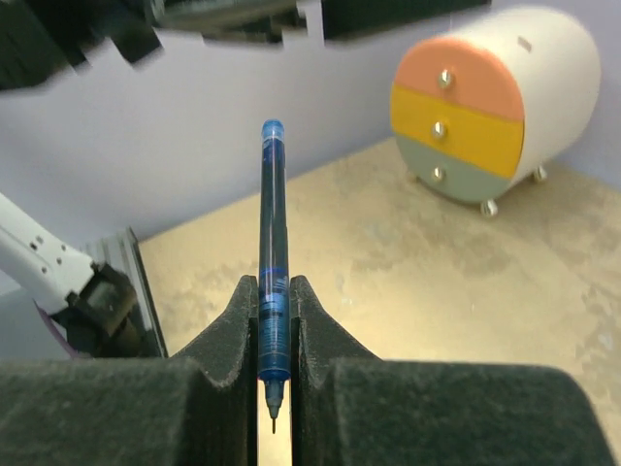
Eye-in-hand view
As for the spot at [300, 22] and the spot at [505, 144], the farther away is the spot at [505, 144].
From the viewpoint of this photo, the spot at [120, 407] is 31mm away.
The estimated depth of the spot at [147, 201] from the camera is 745mm.
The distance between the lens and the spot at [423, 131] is 653mm.
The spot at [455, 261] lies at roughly 606mm from the camera.
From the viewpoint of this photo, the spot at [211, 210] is 822mm away.
